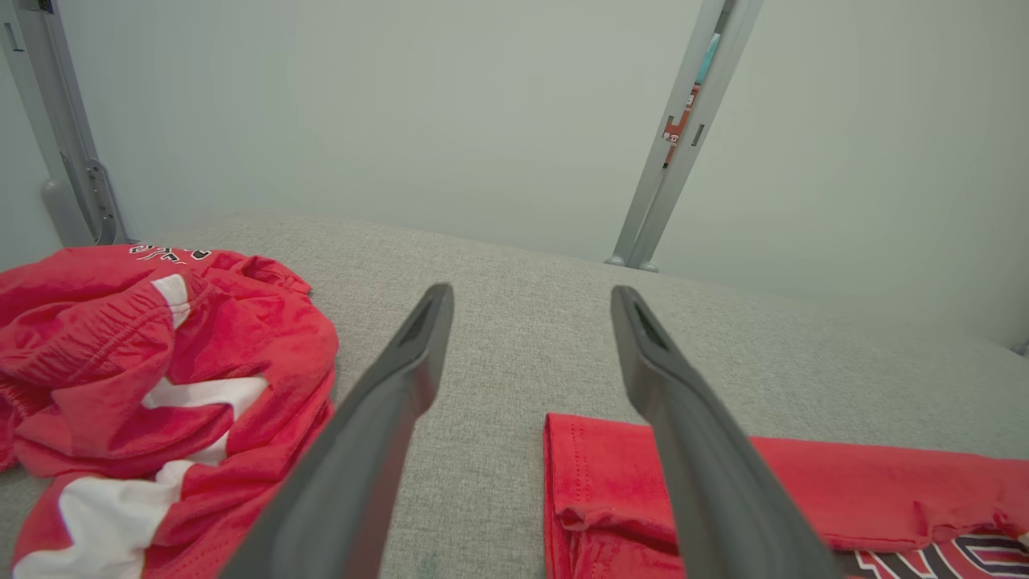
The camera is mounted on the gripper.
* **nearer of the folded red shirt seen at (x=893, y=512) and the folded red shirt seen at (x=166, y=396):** folded red shirt seen at (x=166, y=396)
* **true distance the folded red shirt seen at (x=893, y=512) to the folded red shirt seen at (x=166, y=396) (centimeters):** 37.2
